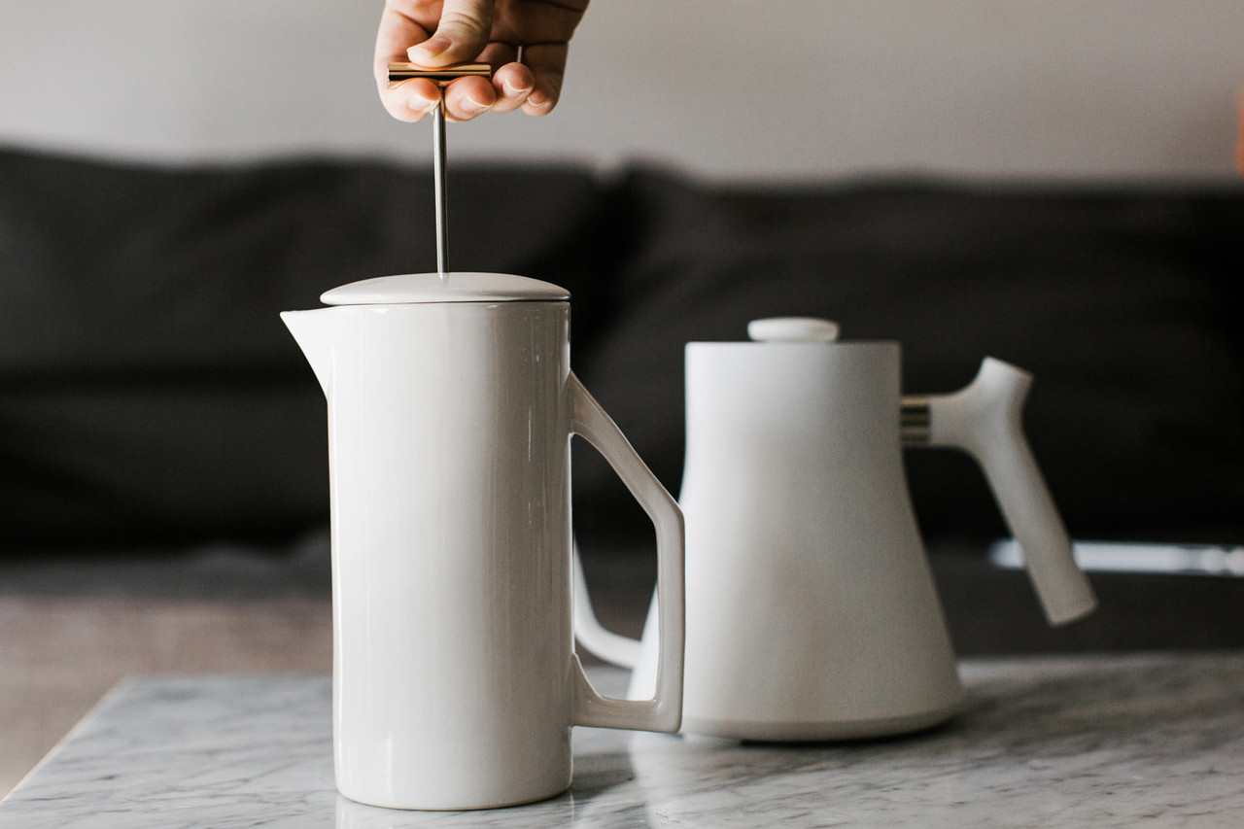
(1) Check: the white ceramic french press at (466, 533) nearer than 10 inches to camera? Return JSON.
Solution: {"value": false}
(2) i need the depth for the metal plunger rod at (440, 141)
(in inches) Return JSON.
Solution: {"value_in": 30.9}
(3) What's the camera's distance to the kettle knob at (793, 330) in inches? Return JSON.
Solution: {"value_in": 34.2}
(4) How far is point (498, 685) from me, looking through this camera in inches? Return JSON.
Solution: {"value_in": 29.6}
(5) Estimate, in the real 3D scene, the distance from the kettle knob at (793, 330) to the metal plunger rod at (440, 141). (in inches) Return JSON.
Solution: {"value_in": 7.6}
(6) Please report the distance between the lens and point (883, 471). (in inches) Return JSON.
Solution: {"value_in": 34.1}
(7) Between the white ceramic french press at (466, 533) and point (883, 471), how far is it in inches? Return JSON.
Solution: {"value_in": 8.7}
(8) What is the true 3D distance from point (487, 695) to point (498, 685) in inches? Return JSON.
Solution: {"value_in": 0.2}
